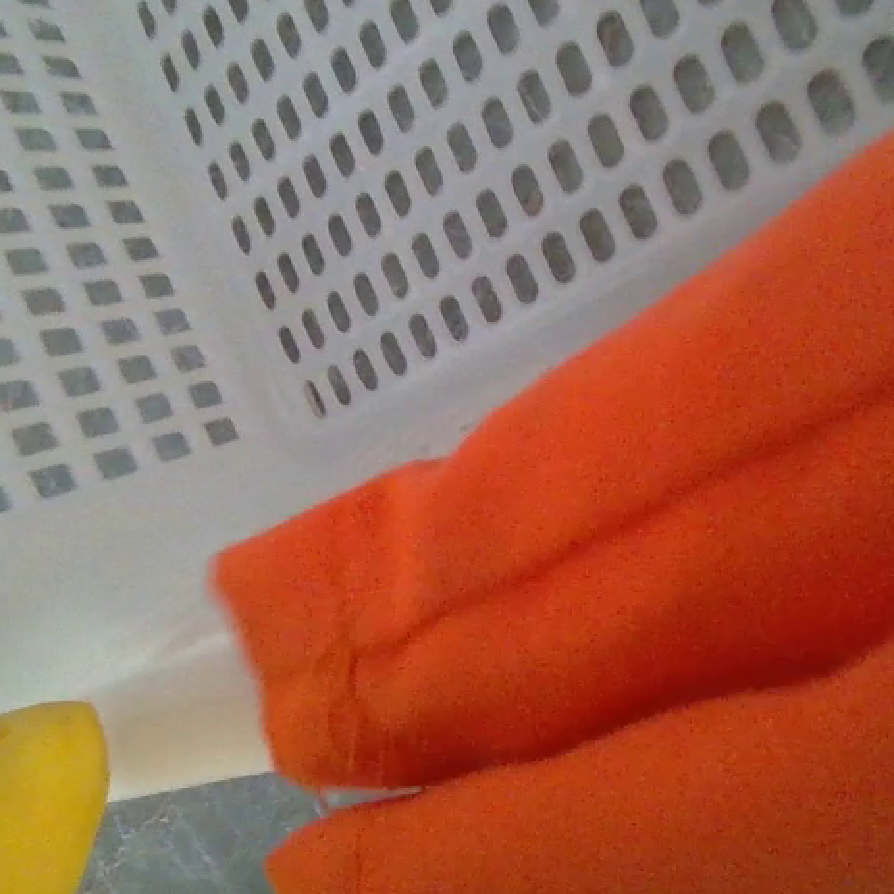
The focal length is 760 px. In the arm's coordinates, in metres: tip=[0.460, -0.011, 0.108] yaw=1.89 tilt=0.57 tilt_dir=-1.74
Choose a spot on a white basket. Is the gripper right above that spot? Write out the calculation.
White basket: at (147, 232)
Going straight down, the gripper lands at: (673, 550)
Error right in the image ≈ -0.136 m
Error up in the image ≈ 0.071 m
Image right, in the arm's axes = (cos(yaw), sin(yaw)) = (cos(1.89), sin(1.89)) = (-0.314, 0.949)
Image up, in the arm's axes = (-sin(yaw), cos(yaw)) = (-0.949, -0.314)
Move = error right · image right + error up · image up = -0.136 · (-0.314, 0.949) + 0.071 · (-0.949, -0.314) = (-0.025, -0.151) m
Goal = tip + move = (0.460, -0.011) + (-0.025, -0.151) = (0.435, -0.162) m
Length of the move = √((-0.025)² + (-0.151)²) = 0.153 m
Lined up (within 0.02 m)? 0.153 ≥ 0.02, so no
